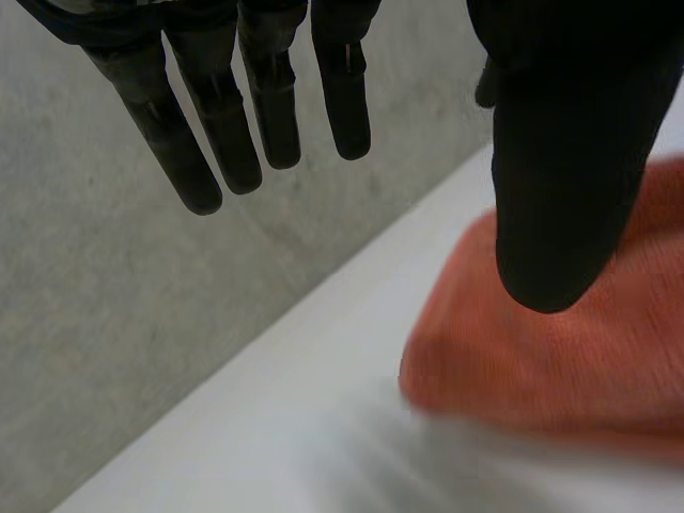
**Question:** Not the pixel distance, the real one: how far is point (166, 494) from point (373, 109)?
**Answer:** 0.621 m

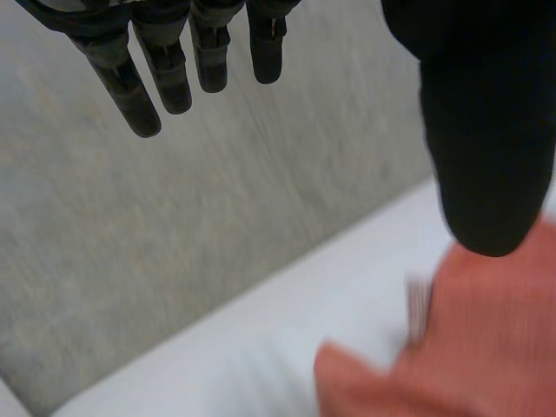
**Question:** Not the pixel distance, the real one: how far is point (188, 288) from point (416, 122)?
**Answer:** 0.593 m

